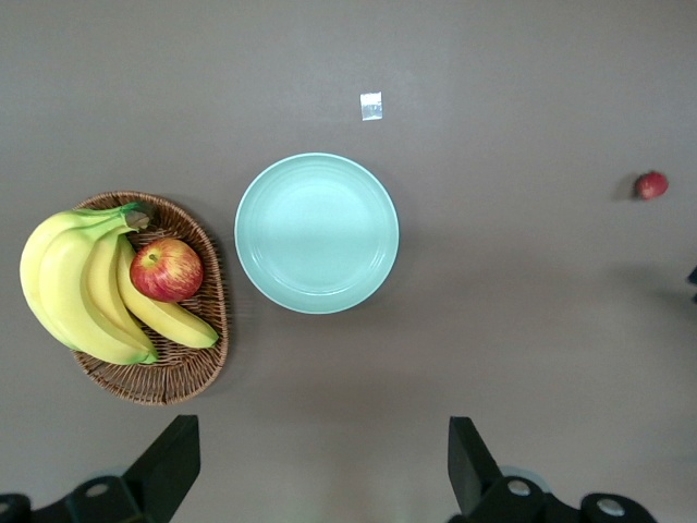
(1) Tell me: which way should the gripper move sideways to avoid the mint-green plate at (316, 222), left or right?
Solution: right
(2) For the red apple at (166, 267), the stationary target, which direction must the small white tag be moved horizontally in the image?
Solution: left
(3) Vertical direction only, in the image: which way is the mint-green plate at (316, 222) from the small white tag, up or down?
Solution: down
(4) On the screen, to get to the red apple, which vertical direction does the small white tag need to take?
Solution: down
